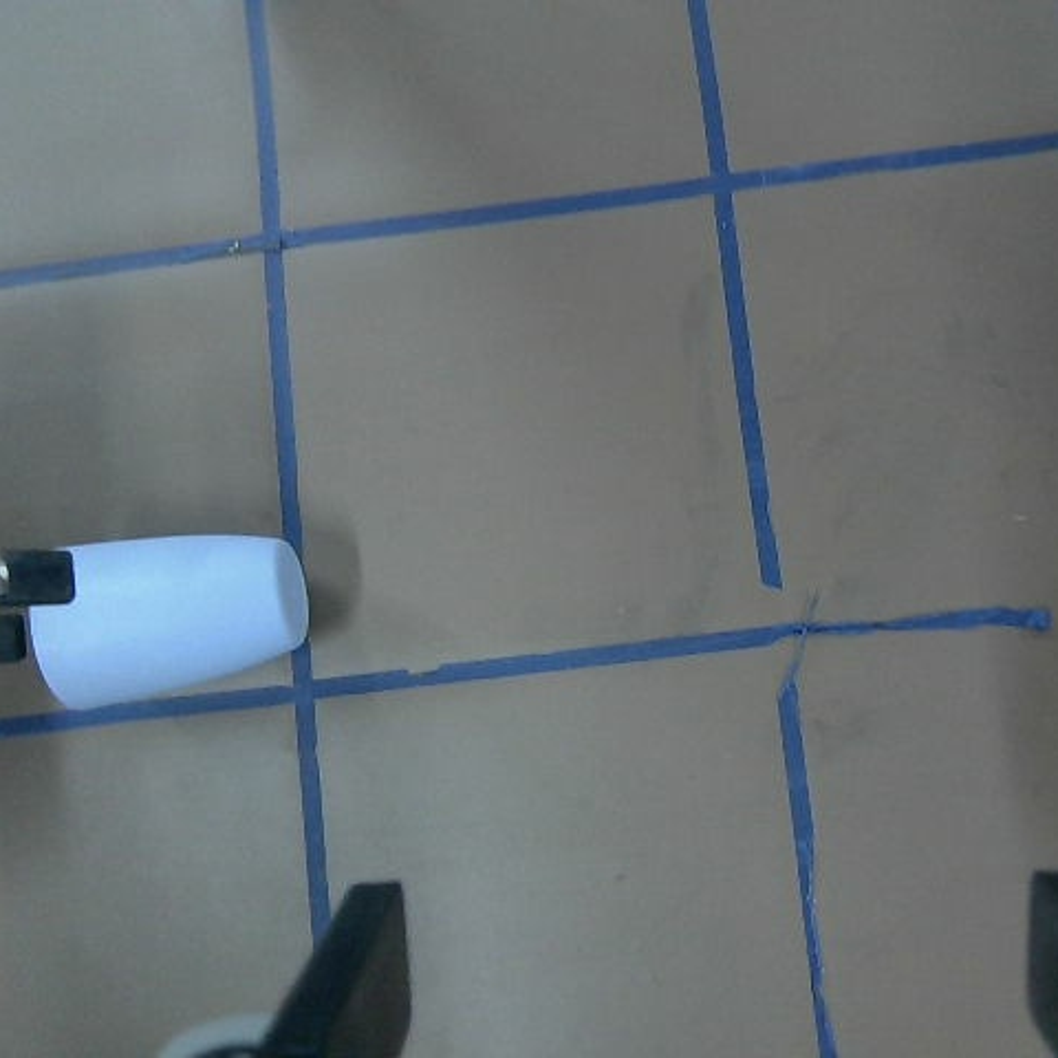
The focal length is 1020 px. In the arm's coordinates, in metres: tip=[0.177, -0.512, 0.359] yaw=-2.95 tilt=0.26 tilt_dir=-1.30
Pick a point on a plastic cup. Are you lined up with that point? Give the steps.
Plastic cup: at (168, 616)
Spot straight below the gripper: (685, 758)
Error right in the image ≈ -0.232 m
Error up in the image ≈ 0.073 m
Image right, in the arm's axes = (cos(yaw), sin(yaw)) = (cos(-2.95), sin(-2.95)) = (-0.982, -0.190)
Image up, in the arm's axes = (-sin(yaw), cos(yaw)) = (0.190, -0.982)
Move = error right × image right + error up × image up = -0.232 × (-0.982, -0.190) + 0.073 × (0.190, -0.982) = (0.242, -0.028) m
Goal = tip + move = (0.177, -0.512) + (0.242, -0.028) = (0.419, -0.540) m
Length of the move = √(0.242² + (-0.028)²) = 0.244 m
Lined up (within 0.02 m)? 0.244 ≥ 0.02, so no
